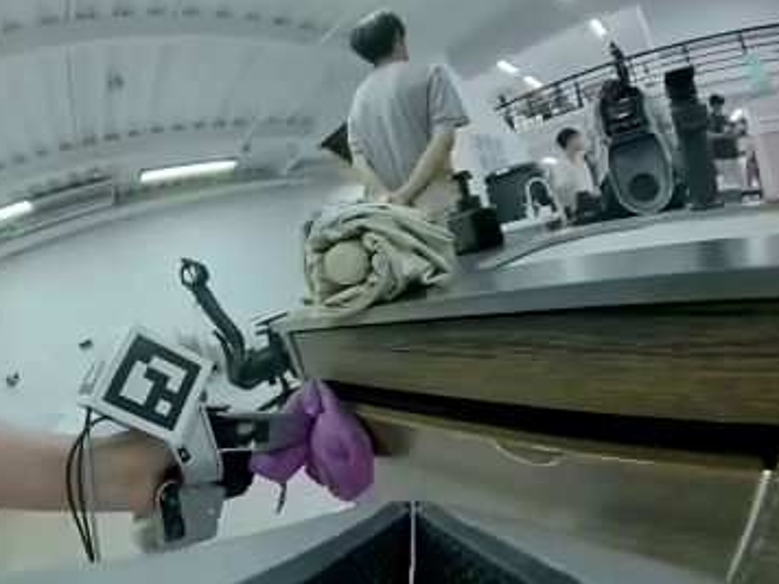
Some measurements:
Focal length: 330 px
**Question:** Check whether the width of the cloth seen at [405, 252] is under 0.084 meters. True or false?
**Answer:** true

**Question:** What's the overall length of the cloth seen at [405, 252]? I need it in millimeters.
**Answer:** 100 millimeters end to end.

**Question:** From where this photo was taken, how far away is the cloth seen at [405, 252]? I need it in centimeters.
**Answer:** Roughly 21.5 centimeters.

